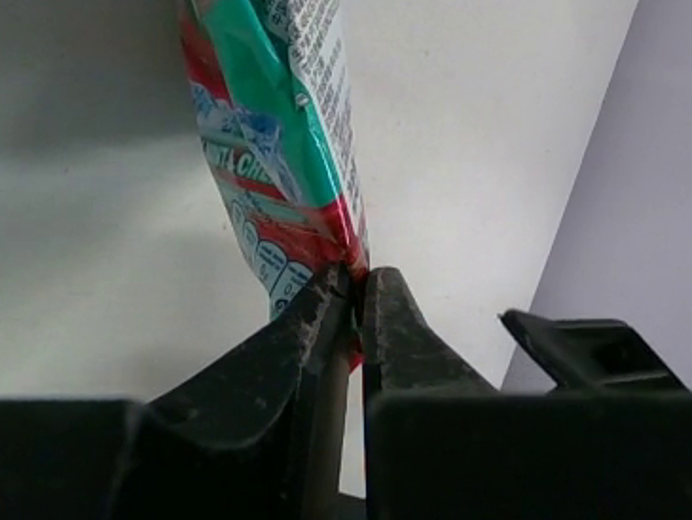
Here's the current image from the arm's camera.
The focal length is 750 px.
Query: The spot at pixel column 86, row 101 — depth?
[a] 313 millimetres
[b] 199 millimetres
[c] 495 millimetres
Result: b
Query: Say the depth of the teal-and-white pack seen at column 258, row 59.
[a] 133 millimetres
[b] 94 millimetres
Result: a
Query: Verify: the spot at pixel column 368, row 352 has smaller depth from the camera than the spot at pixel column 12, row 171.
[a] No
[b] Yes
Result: b
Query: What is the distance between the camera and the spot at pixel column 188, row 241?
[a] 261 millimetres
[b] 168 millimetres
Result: a
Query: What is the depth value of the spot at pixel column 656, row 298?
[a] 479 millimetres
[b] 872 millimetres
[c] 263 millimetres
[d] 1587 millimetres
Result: b
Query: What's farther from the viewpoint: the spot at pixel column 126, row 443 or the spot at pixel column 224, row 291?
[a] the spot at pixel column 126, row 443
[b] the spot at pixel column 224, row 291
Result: b
